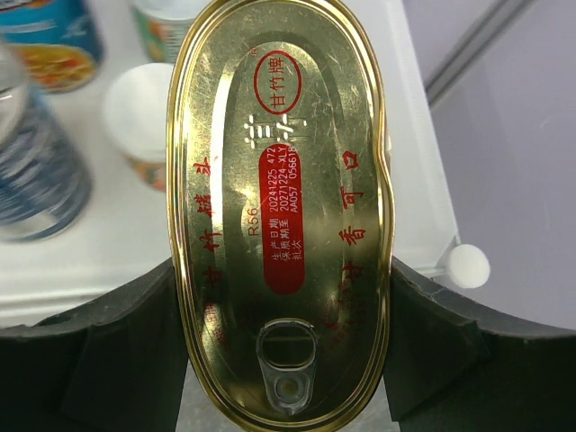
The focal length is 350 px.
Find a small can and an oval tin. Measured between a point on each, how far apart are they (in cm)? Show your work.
Small can: pixel (52, 33), depth ≈ 23.0 cm
Oval tin: pixel (281, 202), depth ≈ 11.2 cm
Offset across the image ≈ 19.3 cm
Depth offset = 23.0 - 11.2 = 11.8 cm
Total distance = sqrt(offset across the image^2 + depth offset^2) = sqrt(19.3^2 + 11.8^2) = 22.6 cm
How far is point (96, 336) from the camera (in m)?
0.066
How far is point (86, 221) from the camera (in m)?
0.254
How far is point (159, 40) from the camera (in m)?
0.260
